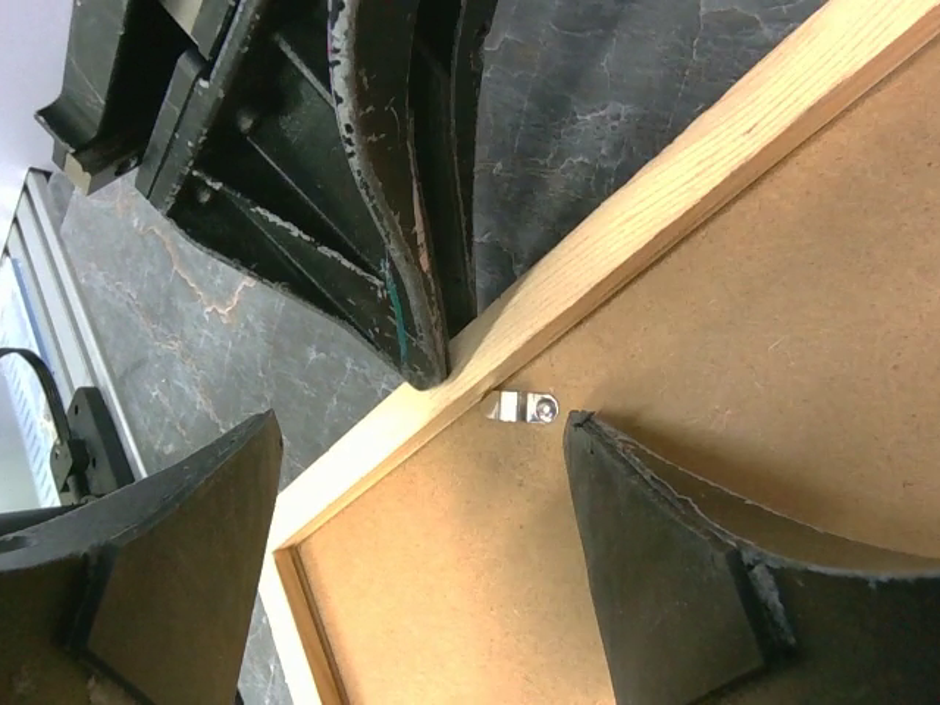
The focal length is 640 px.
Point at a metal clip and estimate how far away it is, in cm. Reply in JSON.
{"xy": [516, 407], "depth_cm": 16.4}
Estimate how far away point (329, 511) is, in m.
0.209
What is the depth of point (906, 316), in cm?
11.3
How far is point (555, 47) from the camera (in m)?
0.175
